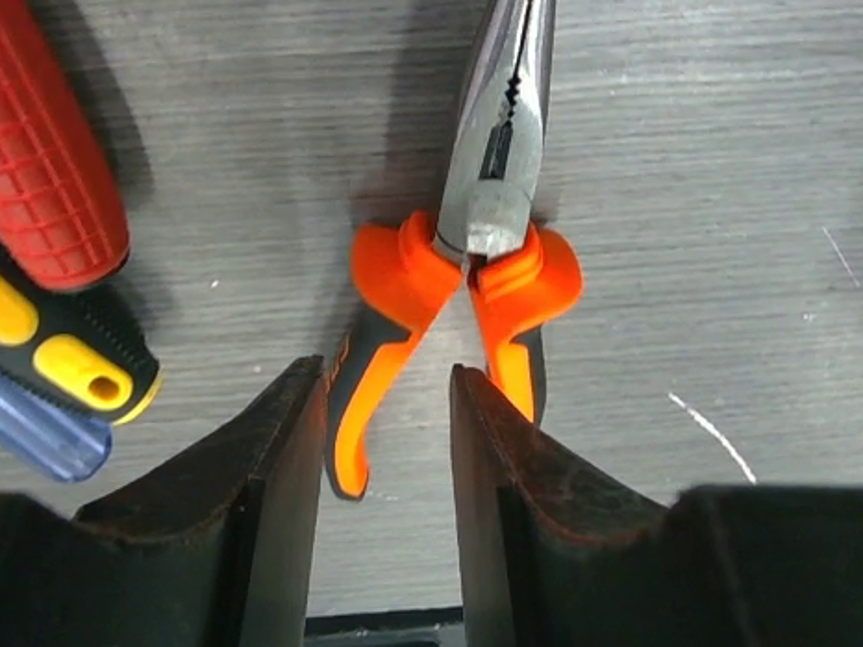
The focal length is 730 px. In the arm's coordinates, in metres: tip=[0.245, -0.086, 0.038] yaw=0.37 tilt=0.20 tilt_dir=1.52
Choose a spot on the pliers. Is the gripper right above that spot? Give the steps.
Pliers: at (519, 269)
Spot straight below the gripper: (381, 347)
Error right in the image ≈ 0.027 m
Error up in the image ≈ 0.021 m
Image right, in the arm's axes = (cos(yaw), sin(yaw)) = (cos(0.37), sin(0.37)) = (0.932, 0.362)
Image up, in the arm's axes = (-sin(yaw), cos(yaw)) = (-0.362, 0.932)
Move = error right * image right + error up * image up = 0.027 * (0.932, 0.362) + 0.021 * (-0.362, 0.932) = (0.018, 0.029) m
Goal = tip + move = (0.245, -0.086) + (0.018, 0.029) = (0.263, -0.057) m
Distance to move = sqrt(0.018^2 + 0.029^2) = 0.034 m
Lined up (within 0.02 m)? 0.034 >= 0.02, so no
